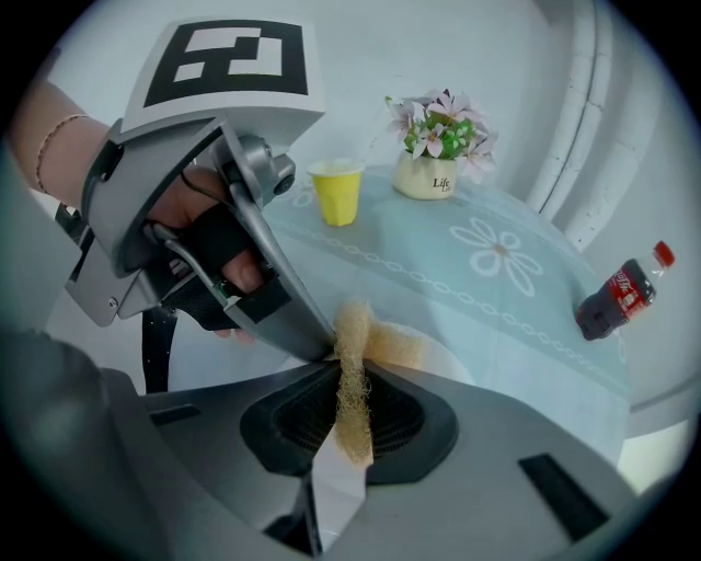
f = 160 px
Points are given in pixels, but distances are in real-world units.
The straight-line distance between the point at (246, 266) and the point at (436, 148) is 10.2 in.
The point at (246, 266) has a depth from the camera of 2.3 in.
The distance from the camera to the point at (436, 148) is 6.9 in.
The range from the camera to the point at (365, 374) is 3.6 in.
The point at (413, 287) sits 6.3 in from the camera.
